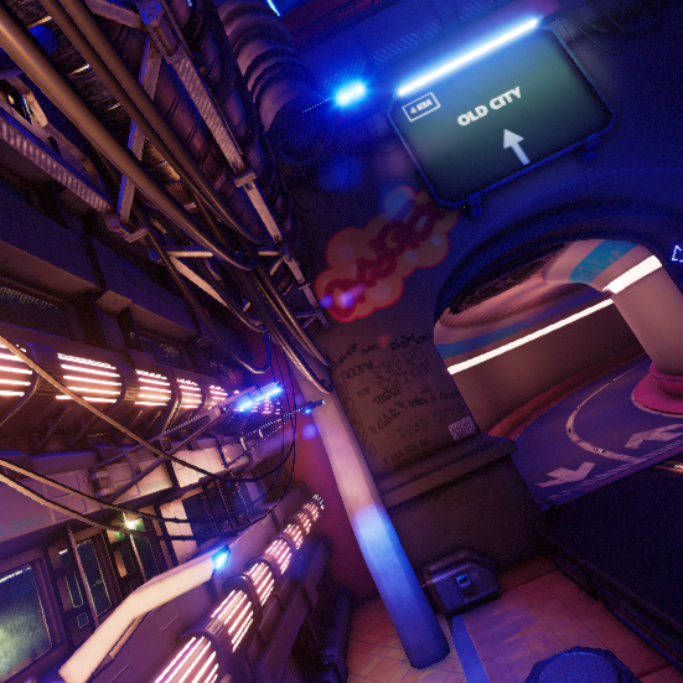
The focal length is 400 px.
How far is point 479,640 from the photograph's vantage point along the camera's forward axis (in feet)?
35.6

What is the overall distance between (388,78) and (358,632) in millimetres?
25192

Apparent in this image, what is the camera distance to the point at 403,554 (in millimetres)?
11400

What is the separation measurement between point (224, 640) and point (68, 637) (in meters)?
2.25

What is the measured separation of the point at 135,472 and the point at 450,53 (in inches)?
953

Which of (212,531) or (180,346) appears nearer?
(212,531)

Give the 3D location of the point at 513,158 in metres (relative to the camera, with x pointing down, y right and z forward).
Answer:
(-7.41, 6.93, 16.85)

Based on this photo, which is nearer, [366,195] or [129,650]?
[129,650]

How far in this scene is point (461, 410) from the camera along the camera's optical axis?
15.7 meters

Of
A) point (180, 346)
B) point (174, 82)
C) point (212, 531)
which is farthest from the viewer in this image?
point (180, 346)

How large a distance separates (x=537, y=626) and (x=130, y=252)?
15932 mm

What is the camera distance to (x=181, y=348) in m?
13.0

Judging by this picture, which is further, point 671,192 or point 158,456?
point 671,192

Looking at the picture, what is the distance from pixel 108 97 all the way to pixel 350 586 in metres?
18.3

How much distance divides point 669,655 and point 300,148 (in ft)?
58.0

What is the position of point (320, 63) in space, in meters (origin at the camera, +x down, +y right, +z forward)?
(-14.32, -1.17, 21.10)

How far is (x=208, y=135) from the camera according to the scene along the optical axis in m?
5.90

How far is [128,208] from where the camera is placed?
539cm

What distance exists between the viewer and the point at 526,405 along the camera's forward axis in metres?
46.5

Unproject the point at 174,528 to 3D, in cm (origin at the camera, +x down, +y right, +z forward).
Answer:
(386, -346, 783)

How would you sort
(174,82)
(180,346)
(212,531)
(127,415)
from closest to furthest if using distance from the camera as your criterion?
(174,82)
(127,415)
(212,531)
(180,346)

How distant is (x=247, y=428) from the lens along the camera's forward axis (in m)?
15.0

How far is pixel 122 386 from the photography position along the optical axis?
675 cm
